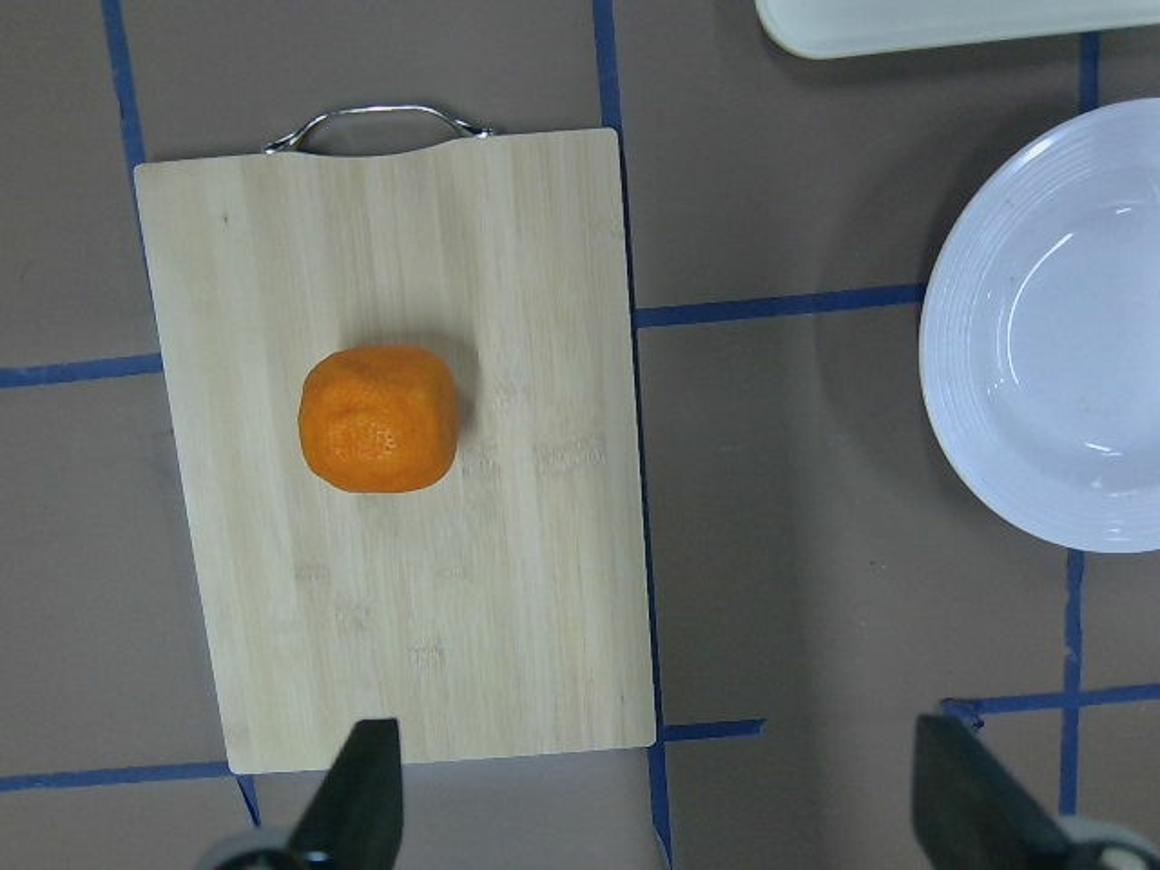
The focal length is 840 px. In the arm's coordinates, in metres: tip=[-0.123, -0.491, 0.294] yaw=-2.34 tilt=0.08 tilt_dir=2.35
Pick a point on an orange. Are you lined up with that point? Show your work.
Orange: pixel (376, 412)
Where the gripper would land: (609, 448)
Error right in the picture ≈ -0.107 m
Error up in the picture ≈ 0.030 m
Picture right, in the arm's axes = (cos(yaw), sin(yaw)) = (cos(-2.34), sin(-2.34)) = (-0.696, -0.718)
Picture up, in the arm's axes = (-sin(yaw), cos(yaw)) = (0.718, -0.696)
Move = error right × picture right + error up × picture up = -0.107 × (-0.696, -0.718) + 0.030 × (0.718, -0.696) = (0.096, 0.056) m
Target = tip + move = (-0.123, -0.491) + (0.096, 0.056) = (-0.027, -0.435) m
Length of the move = √(0.096² + 0.056²) = 0.111 m
Lined up (within 0.02 m)? 0.111 ≥ 0.02, so no
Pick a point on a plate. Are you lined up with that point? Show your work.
Plate: pixel (1041, 312)
Where the gripper would land: (609, 448)
Error right in the picture ≈ 0.223 m
Error up in the picture ≈ 0.070 m
Picture right, in the arm's axes = (cos(yaw), sin(yaw)) = (cos(-2.34), sin(-2.34)) = (-0.696, -0.718)
Picture up, in the arm's axes = (-sin(yaw), cos(yaw)) = (0.718, -0.696)
Move = error right × picture right + error up × picture up = 0.223 × (-0.696, -0.718) + 0.070 × (0.718, -0.696) = (-0.105, -0.209) m
Target = tip + move = (-0.123, -0.491) + (-0.105, -0.209) = (-0.228, -0.700) m
Length of the move = √((-0.105)² + (-0.209)²) = 0.234 m
Lined up (within 0.02 m)? 0.234 ≥ 0.02, so no
